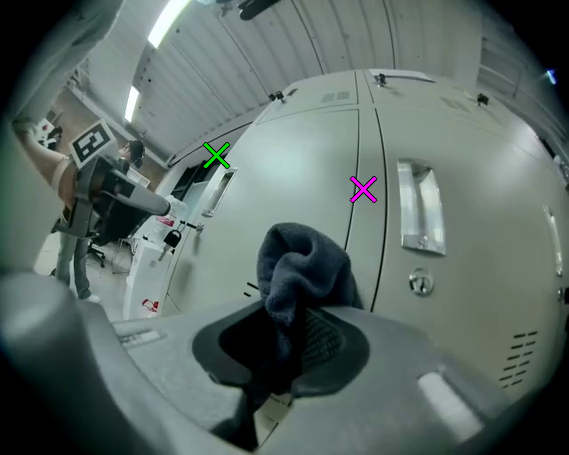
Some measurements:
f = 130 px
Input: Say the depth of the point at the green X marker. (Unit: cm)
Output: 233.2 cm
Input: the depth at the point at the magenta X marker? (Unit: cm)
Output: 12.5 cm
